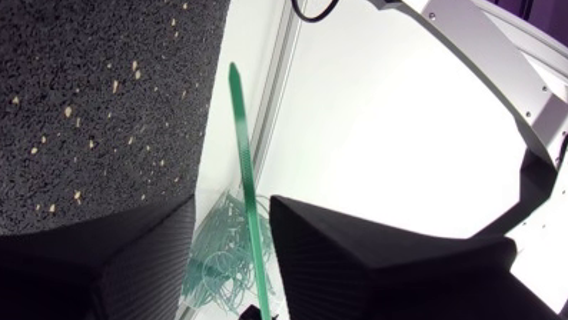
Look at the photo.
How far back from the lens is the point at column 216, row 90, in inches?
Approximately 15.1 inches.
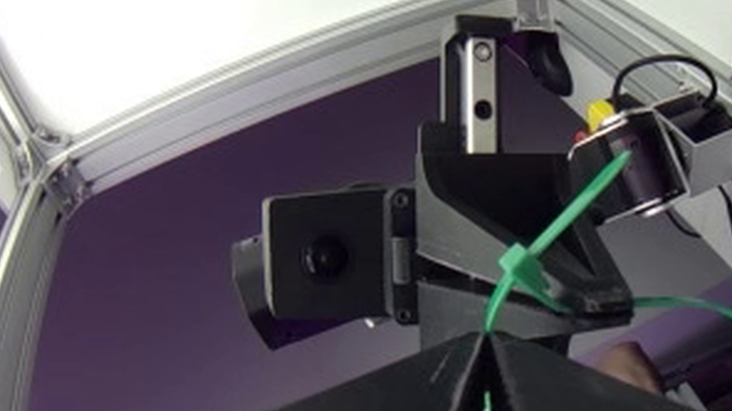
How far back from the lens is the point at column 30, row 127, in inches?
Approximately 26.3 inches.
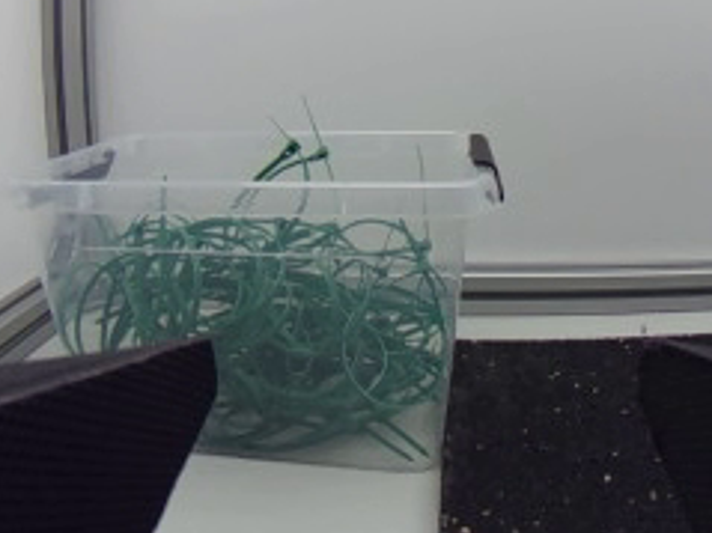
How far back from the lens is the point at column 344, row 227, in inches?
Approximately 12.8 inches.
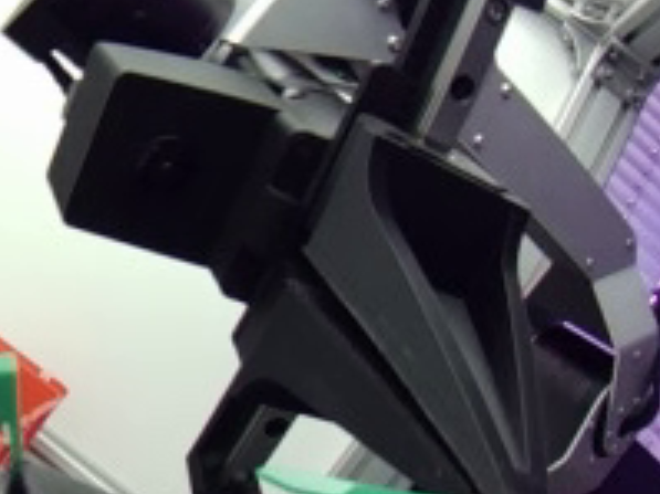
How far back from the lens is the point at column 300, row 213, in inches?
Approximately 7.1 inches.
